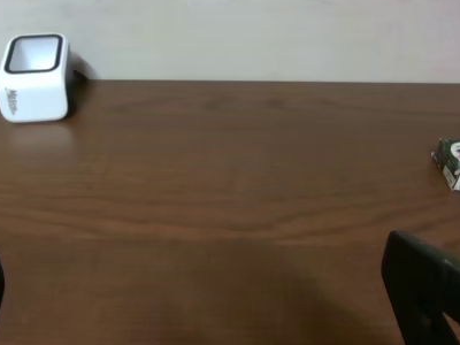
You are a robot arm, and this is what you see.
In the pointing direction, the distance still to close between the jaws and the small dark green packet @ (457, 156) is 27 cm.
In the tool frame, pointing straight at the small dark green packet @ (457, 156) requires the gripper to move down.
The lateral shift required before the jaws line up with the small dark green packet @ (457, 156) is 28 cm to the right.
